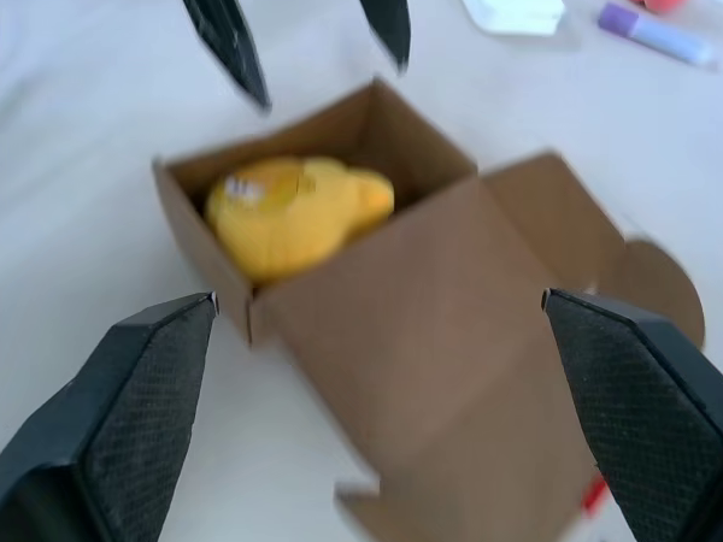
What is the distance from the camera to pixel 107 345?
7.1 centimetres

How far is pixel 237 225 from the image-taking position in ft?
0.69

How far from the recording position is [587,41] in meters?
0.47

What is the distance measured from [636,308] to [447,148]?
0.20 meters

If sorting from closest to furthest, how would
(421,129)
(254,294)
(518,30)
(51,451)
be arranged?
(51,451), (254,294), (421,129), (518,30)

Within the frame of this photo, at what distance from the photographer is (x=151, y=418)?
70mm

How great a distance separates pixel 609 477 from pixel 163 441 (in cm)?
7.4

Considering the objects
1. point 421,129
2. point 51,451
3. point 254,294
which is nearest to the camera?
point 51,451

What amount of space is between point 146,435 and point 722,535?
0.249 ft

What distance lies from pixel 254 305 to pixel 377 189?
9.4 centimetres

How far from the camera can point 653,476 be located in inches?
2.67

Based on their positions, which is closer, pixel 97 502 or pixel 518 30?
pixel 97 502

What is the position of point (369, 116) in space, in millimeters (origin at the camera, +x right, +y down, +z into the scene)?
(5, -92, 283)

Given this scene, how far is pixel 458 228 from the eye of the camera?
233 mm

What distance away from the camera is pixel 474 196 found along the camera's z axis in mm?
250

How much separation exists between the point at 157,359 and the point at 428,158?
22.7 centimetres

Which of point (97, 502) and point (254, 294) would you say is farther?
point (254, 294)

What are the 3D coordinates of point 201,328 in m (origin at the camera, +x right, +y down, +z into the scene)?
(-0.032, 0.012, 0.096)

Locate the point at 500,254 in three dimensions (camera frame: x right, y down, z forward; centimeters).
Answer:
(7.0, -0.8, 24.0)

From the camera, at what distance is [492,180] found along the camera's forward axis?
0.26 m

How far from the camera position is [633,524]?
7.2 cm

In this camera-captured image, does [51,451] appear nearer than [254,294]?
Yes

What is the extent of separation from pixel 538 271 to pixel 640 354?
0.18 meters
